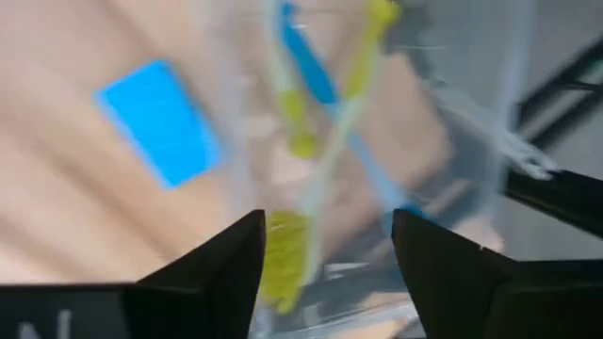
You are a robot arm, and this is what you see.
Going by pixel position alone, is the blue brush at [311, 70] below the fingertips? no
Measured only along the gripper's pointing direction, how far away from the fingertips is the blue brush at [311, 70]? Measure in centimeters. 17.9
